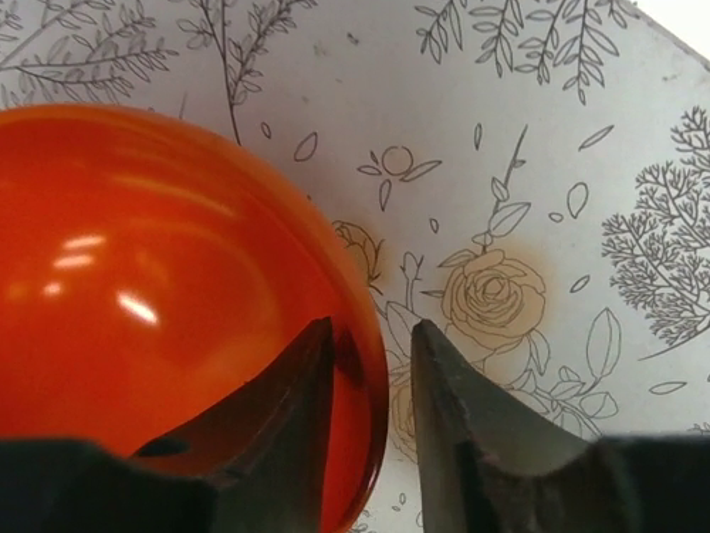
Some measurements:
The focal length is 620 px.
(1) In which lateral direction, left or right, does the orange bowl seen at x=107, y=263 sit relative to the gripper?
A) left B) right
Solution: A
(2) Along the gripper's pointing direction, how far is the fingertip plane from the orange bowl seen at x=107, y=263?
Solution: 0.5 in.
